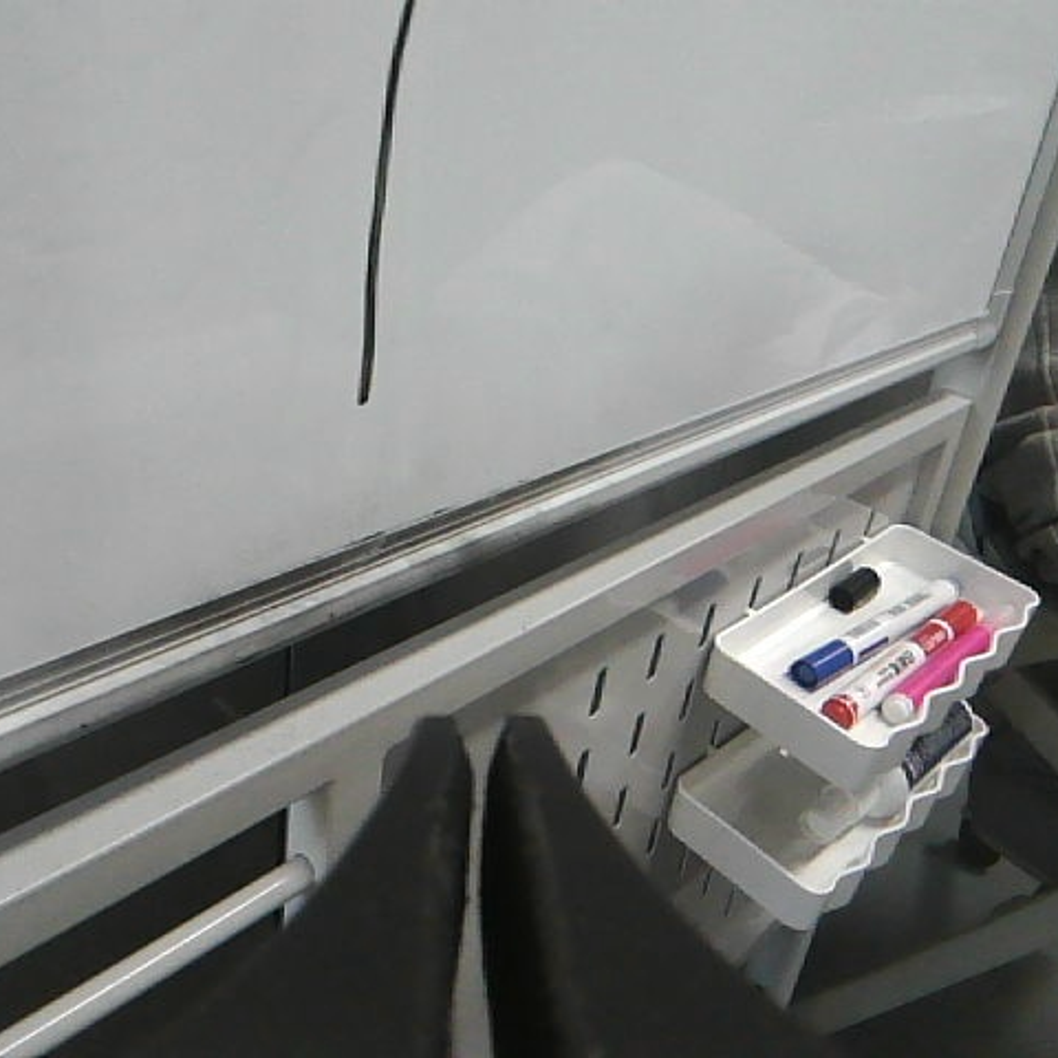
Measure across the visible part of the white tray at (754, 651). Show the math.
Actual span ~ 9.4 cm
Edge pixels: (809, 580), (942, 718)
Span in the image = sqrt((942 - 809)**2 + (718 - 580)**2) = 192 px
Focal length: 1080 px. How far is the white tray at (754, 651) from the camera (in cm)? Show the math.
Distance = focal length * actual span / span in the image = 1080 * 9.4 / 192 = 52.9 cm
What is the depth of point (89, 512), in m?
0.218
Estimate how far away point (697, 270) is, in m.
0.345
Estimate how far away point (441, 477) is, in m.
0.294
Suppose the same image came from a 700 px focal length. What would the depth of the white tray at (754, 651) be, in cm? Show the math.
Distance = focal length * actual span / span in the image = 700 * 9.4 / 192 = 34.3 cm
